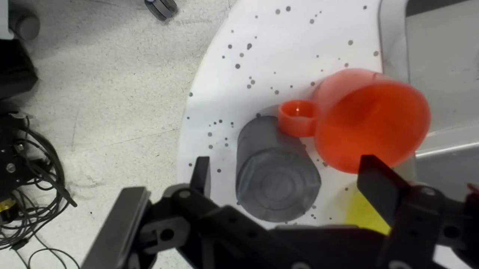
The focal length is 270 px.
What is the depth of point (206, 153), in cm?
20.0
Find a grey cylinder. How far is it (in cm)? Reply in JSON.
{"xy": [278, 178], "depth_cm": 13.3}
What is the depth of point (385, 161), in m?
0.155
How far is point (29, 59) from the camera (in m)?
0.746
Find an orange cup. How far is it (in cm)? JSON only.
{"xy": [373, 111], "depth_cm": 16.2}
